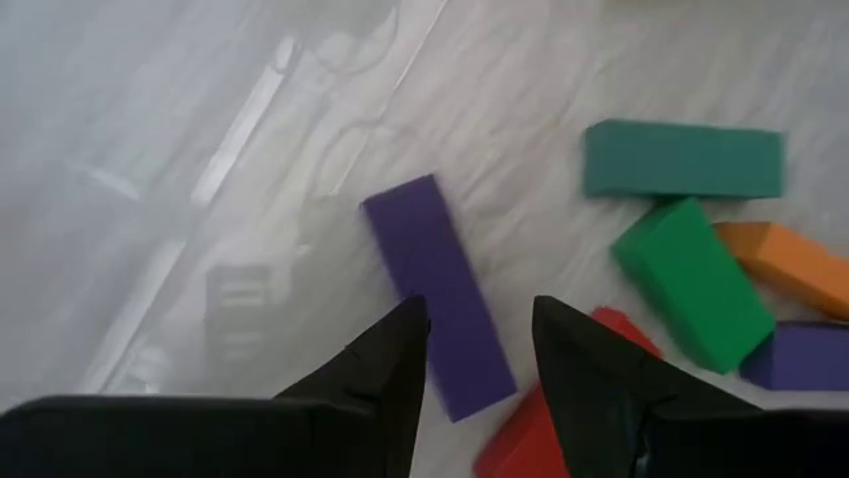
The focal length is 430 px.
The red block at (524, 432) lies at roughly 0.15 meters from the camera.
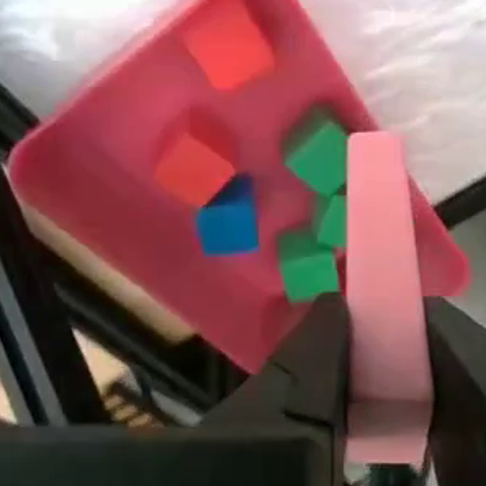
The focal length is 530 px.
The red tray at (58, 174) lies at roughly 0.24 meters from the camera.
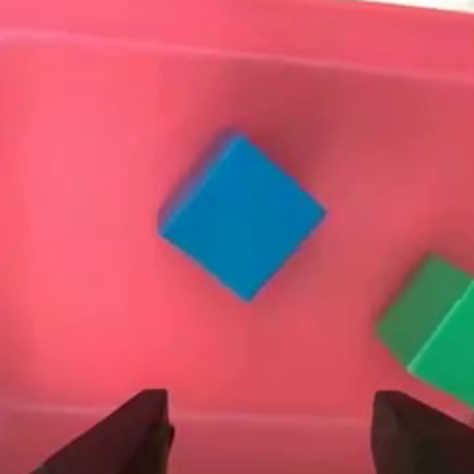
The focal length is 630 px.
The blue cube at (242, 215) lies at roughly 0.16 meters from the camera.
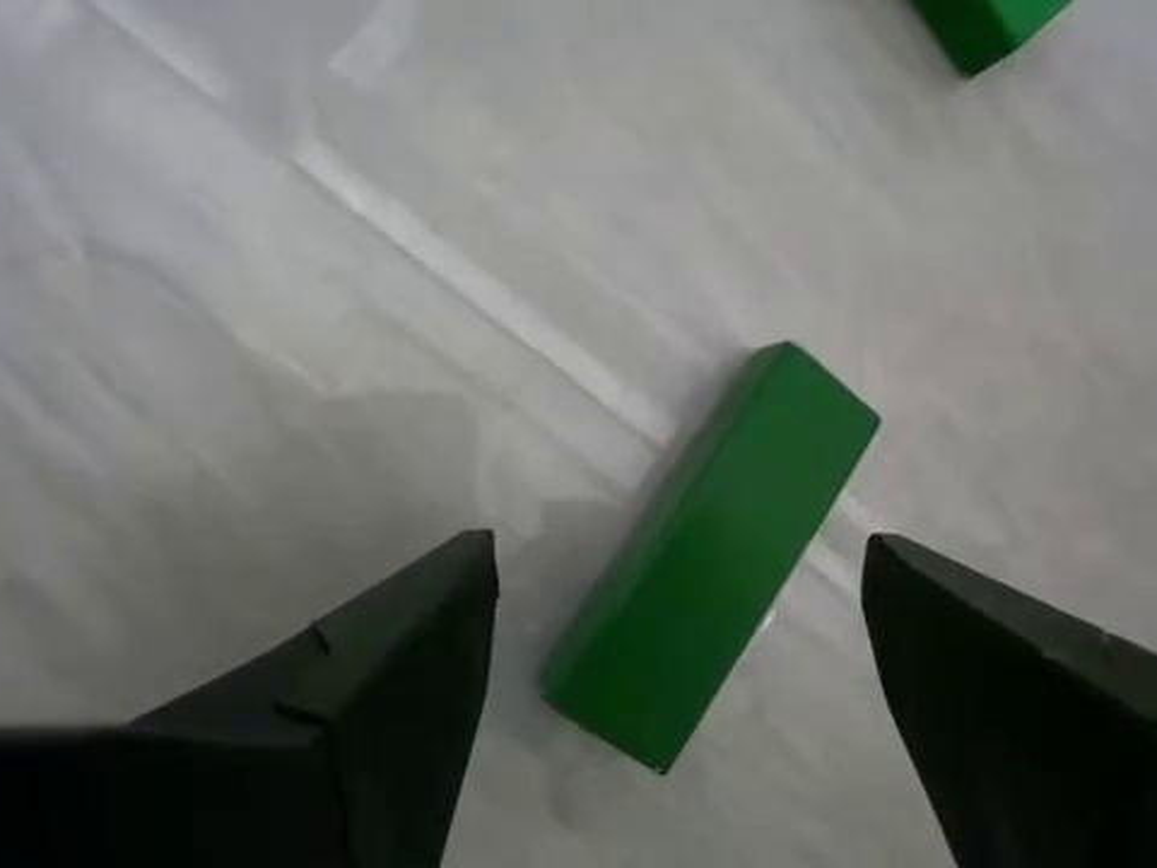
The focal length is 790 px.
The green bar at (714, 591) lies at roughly 0.13 meters from the camera.
